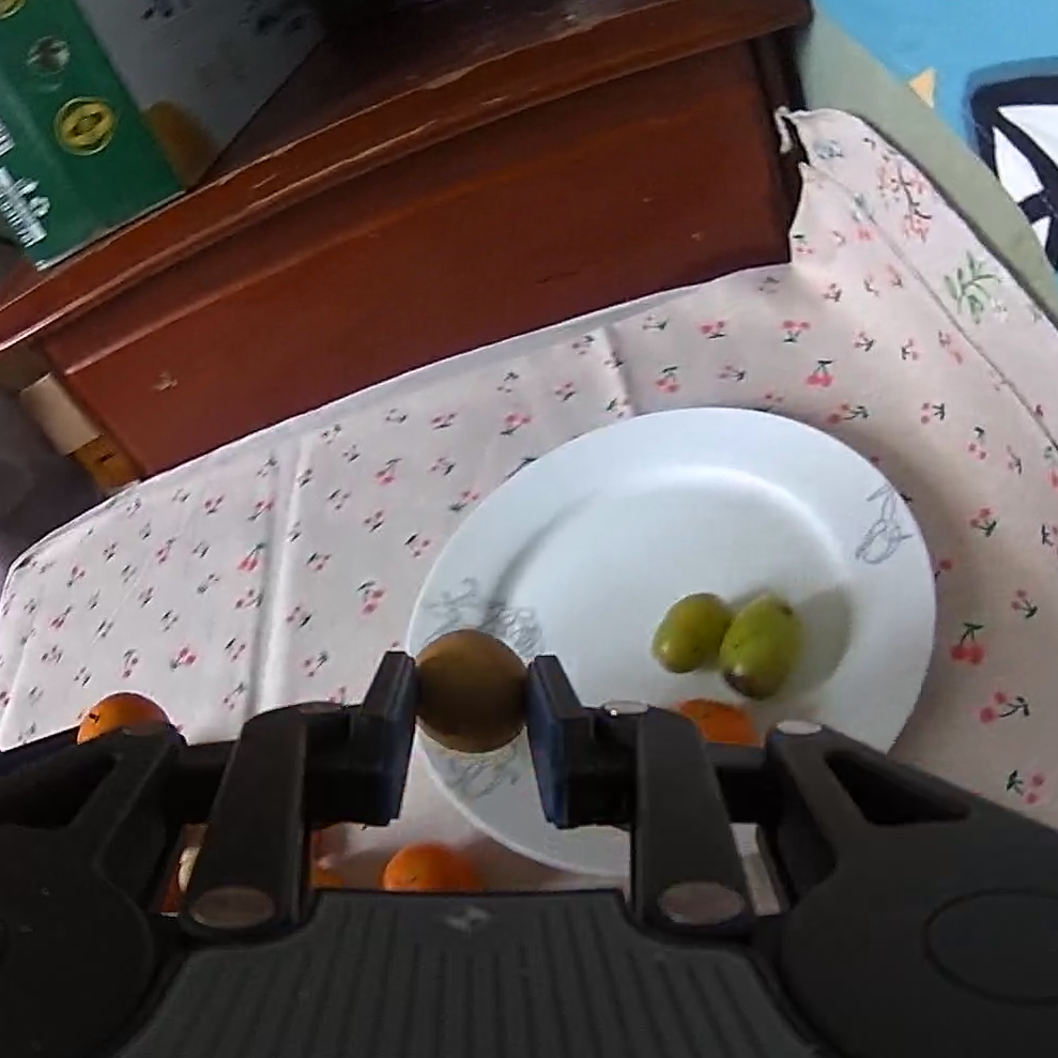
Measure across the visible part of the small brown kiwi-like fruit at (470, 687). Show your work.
Actual span: about 2.3 cm
Edges: (470, 629), (470, 751)
Span in the image = 751 - 629 = 122 px
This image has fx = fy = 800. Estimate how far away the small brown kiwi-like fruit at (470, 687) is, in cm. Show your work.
Depth = focal length * actual span / span in the image = 800 * 2.3 / 122 = 15.1 cm
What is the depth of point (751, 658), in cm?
24.5
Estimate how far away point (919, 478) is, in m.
0.29
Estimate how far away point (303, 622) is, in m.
0.37
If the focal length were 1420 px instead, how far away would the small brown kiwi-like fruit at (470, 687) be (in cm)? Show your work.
Depth = focal length * actual span / span in the image = 1420 * 2.3 / 122 = 26.8 cm
